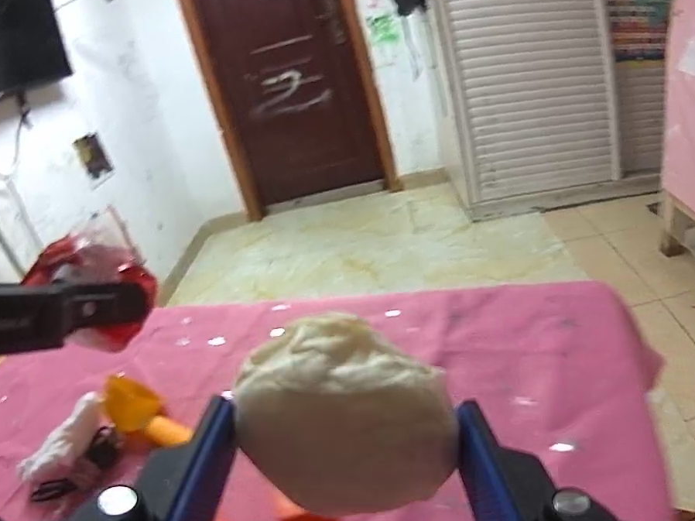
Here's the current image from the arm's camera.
The width of the wadded white paper ball is 2.0 inches.
From the camera's viewpoint, the closer of the white crumpled scrap and the wadded white paper ball is the wadded white paper ball.
